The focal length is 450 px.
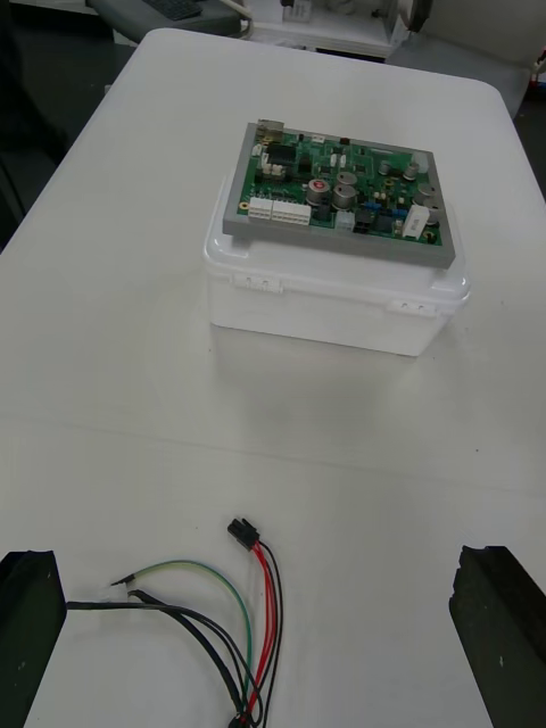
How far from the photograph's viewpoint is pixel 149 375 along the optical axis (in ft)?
1.448

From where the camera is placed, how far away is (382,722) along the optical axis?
30.2 cm

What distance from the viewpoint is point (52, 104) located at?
1990 millimetres

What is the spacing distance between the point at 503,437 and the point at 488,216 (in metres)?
0.379

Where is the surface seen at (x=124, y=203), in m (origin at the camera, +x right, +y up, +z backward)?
(-0.192, 0.212, -0.590)

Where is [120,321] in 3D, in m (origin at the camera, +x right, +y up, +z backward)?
(-0.159, 0.044, -0.477)

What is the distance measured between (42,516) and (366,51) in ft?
7.841

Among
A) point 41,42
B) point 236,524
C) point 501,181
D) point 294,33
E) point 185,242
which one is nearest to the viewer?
point 236,524

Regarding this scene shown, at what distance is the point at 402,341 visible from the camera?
0.463m

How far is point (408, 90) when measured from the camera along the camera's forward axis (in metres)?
0.892

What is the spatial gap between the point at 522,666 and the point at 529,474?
40.6 cm

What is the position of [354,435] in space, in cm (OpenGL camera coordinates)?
(8.2, -7.0, -42.9)

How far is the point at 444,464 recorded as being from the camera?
0.420 m

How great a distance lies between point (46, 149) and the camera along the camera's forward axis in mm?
1839

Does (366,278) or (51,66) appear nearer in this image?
(366,278)

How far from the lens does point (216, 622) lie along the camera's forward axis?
0.326 metres

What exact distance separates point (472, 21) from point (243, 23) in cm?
80.3

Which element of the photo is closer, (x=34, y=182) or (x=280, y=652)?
(x=280, y=652)

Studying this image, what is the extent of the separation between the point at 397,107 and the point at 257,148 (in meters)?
0.555

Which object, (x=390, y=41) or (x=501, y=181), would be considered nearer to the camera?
(x=501, y=181)

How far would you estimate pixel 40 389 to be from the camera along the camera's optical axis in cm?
42.0

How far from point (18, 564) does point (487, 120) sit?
103.0 centimetres

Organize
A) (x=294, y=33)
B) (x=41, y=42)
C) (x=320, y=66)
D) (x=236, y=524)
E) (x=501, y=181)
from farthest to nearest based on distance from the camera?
1. (x=41, y=42)
2. (x=294, y=33)
3. (x=320, y=66)
4. (x=501, y=181)
5. (x=236, y=524)
